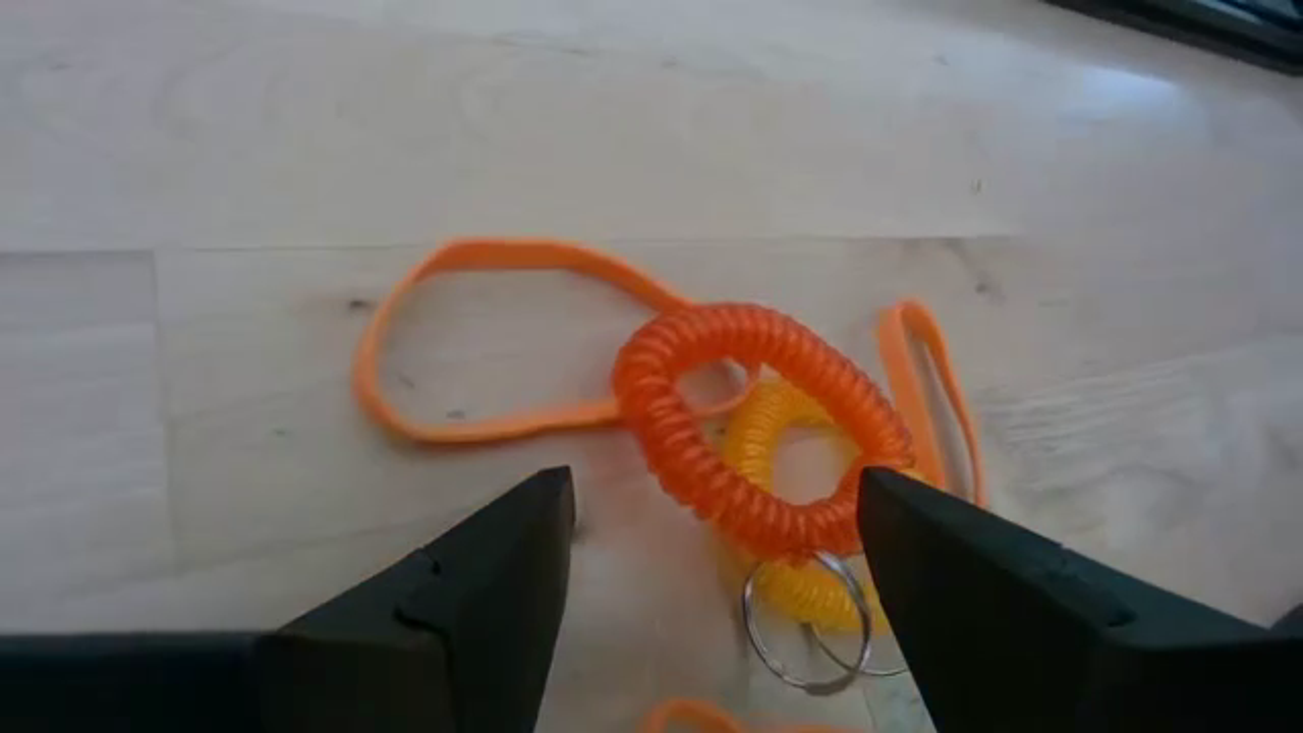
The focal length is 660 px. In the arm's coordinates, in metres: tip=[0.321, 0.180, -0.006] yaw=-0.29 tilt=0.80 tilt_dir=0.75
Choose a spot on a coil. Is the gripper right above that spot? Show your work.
Coil: pixel (758, 426)
Spot straight below the gripper: (706, 490)
Gap right in the picture ~ 0.017 m
Gap up in the picture ~ 0.014 m
Picture right, in the arm's axes = (cos(yaw), sin(yaw)) = (cos(-0.29), sin(-0.29)) = (0.958, -0.286)
Picture up, in the arm's axes = (-sin(yaw), cos(yaw)) = (0.286, 0.958)
Move = gap right * picture right + gap up * picture up = 0.017 * (0.958, -0.286) + 0.014 * (0.286, 0.958) = (0.020, 0.009) m
New position = tip + move = (0.321, 0.180) + (0.020, 0.009) = (0.341, 0.189) m
Length of the move = sqrt(0.020**2 + 0.009**2) = 0.022 m
Lined up (within 0.02 m)? 0.022 >= 0.02, so no
